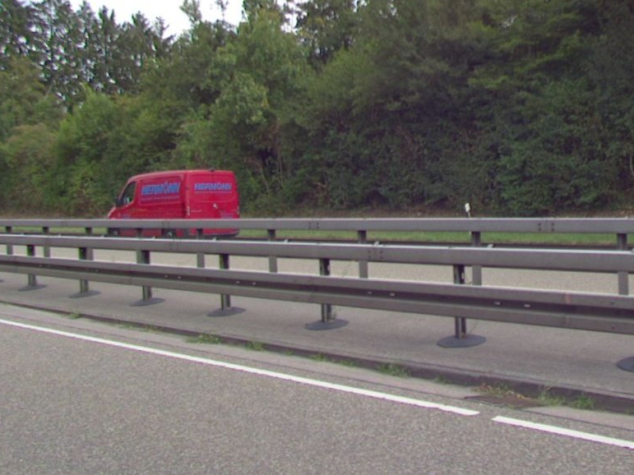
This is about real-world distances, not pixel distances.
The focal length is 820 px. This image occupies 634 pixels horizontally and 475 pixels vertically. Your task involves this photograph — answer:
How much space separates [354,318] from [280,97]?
29.9 meters

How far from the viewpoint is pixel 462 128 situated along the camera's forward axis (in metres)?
29.6

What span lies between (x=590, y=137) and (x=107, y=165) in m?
32.4

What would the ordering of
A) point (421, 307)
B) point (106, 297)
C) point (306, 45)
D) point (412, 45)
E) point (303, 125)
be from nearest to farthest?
point (421, 307), point (106, 297), point (412, 45), point (303, 125), point (306, 45)

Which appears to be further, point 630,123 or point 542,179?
point 542,179

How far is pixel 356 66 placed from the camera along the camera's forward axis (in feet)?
113

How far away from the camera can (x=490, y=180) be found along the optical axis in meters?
28.2

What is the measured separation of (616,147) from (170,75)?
32.4 m

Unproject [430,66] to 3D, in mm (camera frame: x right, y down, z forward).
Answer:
(4035, -5868, 28574)

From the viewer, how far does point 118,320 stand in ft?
37.5

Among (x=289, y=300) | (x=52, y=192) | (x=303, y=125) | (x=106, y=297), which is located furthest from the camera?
(x=52, y=192)

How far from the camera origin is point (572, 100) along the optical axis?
1017 inches

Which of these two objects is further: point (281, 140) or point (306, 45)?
point (306, 45)

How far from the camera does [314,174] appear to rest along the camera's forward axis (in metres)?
35.9

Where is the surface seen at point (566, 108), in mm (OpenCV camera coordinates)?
(8179, -4105, 25938)

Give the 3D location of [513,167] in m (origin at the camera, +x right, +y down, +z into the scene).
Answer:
(6.66, -2.31, 27.19)

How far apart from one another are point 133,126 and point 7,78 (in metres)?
24.7

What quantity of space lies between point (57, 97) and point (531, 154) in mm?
60112

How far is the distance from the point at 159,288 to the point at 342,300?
3.72 metres

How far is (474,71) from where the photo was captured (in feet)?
99.4

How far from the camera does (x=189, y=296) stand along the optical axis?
12934 millimetres

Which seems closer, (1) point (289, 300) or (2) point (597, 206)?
(1) point (289, 300)

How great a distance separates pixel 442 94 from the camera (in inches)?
1153
